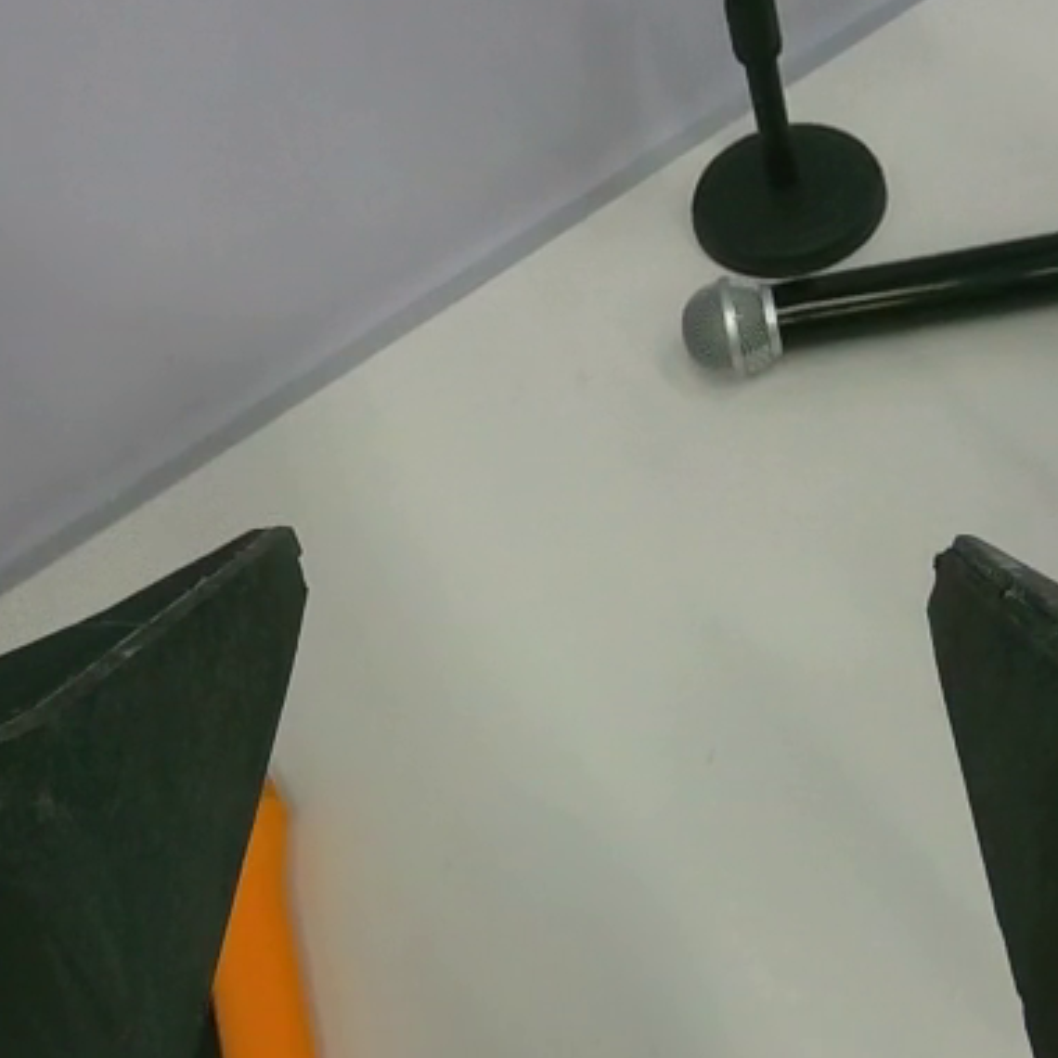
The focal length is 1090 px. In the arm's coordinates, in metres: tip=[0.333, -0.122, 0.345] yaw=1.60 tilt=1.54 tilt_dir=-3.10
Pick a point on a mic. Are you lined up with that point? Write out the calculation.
Mic: pixel (739, 324)
Where the gripper would land, going straight down: (863, 1007)
Offset right in the picture ≈ -0.015 m
Offset up in the picture ≈ 0.290 m
Picture right, in the arm's axes = (cos(yaw), sin(yaw)) = (cos(1.60), sin(1.60)) = (-0.029, 1.000)
Picture up, in the arm's axes = (-sin(yaw), cos(yaw)) = (-1.000, -0.029)
Move = offset right · picture right + offset up · picture up = -0.015 · (-0.029, 1.000) + 0.290 · (-1.000, -0.029) = (-0.290, -0.023) m
New position = tip + move = (0.333, -0.122) + (-0.290, -0.023) = (0.043, -0.145) m
Length of the move = √((-0.290)² + (-0.023)²) = 0.291 m
Lined up (within 0.02 m)? 0.291 ≥ 0.02, so no
